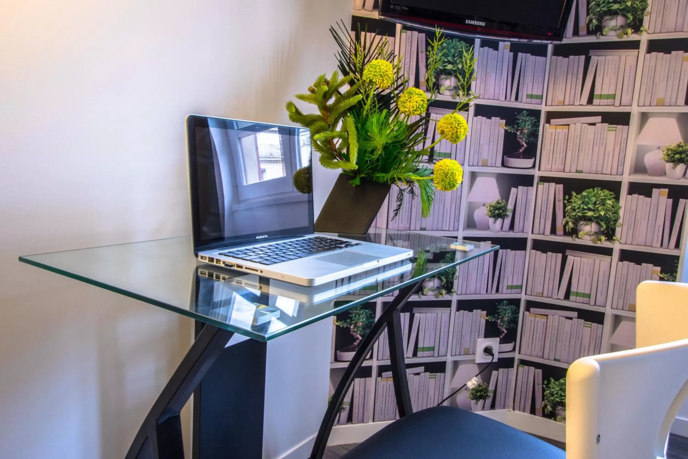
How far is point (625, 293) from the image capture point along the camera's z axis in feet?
7.23

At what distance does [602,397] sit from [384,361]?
1582 mm

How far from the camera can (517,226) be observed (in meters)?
2.34

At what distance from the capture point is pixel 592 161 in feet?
7.29

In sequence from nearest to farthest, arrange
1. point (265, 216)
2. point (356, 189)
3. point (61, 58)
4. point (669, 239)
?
1. point (61, 58)
2. point (265, 216)
3. point (356, 189)
4. point (669, 239)

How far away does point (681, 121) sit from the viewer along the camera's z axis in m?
2.11

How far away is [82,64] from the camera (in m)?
1.05

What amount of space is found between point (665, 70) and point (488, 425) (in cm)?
176

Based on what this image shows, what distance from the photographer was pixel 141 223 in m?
1.23

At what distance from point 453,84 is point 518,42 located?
31cm

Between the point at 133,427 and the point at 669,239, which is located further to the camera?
the point at 669,239

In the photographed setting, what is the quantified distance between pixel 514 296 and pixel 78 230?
192 cm

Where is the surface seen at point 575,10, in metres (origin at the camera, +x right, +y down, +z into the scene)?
(1.02, -0.96, 2.20)

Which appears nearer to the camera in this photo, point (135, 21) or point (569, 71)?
point (135, 21)

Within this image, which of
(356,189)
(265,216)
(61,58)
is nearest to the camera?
(61,58)

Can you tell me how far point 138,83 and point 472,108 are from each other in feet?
4.78

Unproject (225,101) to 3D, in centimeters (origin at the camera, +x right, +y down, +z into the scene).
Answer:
(-33, -36, 139)

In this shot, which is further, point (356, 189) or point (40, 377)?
point (356, 189)

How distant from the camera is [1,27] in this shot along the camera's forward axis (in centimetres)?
93

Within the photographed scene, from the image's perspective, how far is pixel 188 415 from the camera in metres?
1.46

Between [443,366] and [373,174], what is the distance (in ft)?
4.13

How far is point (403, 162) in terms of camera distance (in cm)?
140

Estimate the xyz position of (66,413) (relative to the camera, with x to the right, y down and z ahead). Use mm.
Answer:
(-634, 420, 1139)
